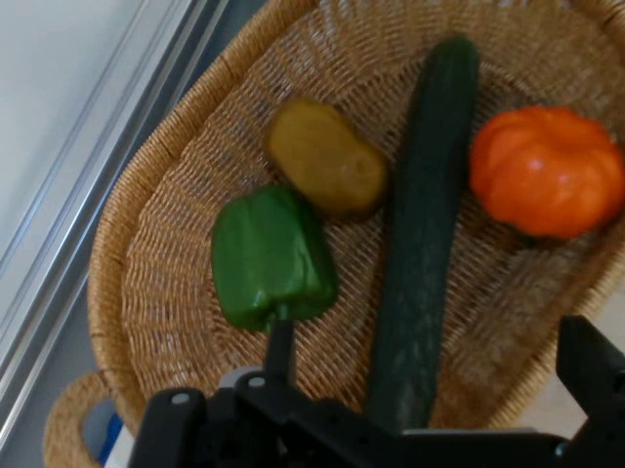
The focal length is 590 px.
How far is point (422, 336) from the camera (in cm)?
30.4
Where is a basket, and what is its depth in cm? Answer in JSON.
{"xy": [146, 253], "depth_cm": 39.2}
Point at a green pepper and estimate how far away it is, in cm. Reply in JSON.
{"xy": [271, 257], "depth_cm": 33.5}
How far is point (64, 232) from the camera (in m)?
0.478
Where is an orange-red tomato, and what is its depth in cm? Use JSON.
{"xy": [547, 172], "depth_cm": 30.5}
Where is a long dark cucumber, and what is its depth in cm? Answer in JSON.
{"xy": [426, 225], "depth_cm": 33.0}
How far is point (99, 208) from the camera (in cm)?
49.3
